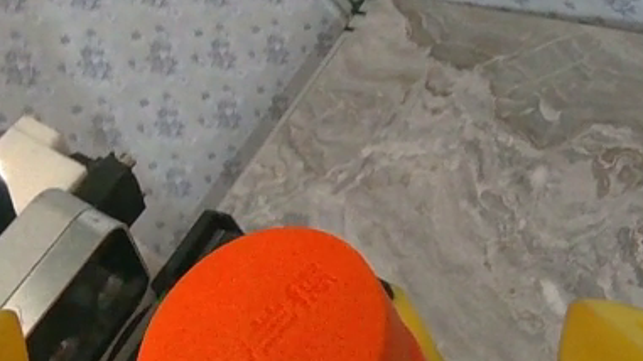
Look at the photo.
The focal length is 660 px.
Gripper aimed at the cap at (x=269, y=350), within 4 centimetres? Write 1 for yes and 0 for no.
1
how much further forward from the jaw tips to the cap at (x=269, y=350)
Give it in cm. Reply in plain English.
The approach depth from the fingertips to the cap at (x=269, y=350) is about 1.4 centimetres.
